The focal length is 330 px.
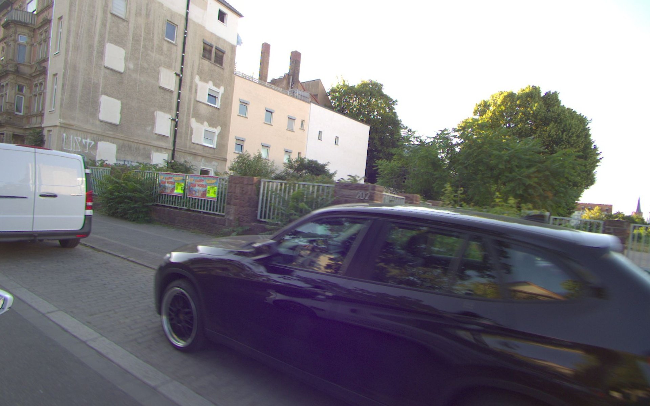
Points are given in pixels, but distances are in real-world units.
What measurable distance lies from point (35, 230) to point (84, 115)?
21.7 meters

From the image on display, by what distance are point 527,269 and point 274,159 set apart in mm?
35801

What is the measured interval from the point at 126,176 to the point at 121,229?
285 centimetres

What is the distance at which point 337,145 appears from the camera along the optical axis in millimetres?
43367

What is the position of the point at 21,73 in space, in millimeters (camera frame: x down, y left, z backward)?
(-10141, 23234, -25439)

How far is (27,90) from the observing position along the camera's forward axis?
25753mm

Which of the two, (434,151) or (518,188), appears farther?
(434,151)

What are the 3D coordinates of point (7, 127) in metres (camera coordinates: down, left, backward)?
(-6.04, 23.72, -24.82)

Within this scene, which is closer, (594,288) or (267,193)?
(594,288)

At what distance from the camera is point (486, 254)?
1879 mm

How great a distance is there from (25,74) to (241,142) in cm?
1703

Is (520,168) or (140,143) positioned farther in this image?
(140,143)

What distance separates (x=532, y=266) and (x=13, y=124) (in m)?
34.6

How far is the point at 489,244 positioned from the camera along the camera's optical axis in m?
1.94

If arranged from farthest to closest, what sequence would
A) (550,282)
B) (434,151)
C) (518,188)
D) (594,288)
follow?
(434,151) → (518,188) → (550,282) → (594,288)

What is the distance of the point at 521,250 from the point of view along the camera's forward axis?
1905 mm

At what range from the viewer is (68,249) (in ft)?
20.9

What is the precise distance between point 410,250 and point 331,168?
40.3 m

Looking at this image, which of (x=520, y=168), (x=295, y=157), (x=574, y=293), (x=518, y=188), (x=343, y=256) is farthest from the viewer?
(x=295, y=157)

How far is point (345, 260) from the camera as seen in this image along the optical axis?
3.79 meters

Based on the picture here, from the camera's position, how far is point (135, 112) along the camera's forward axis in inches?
1008

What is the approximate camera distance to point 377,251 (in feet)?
7.25

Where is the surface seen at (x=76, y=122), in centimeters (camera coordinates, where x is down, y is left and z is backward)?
(-584, 1687, -2255)
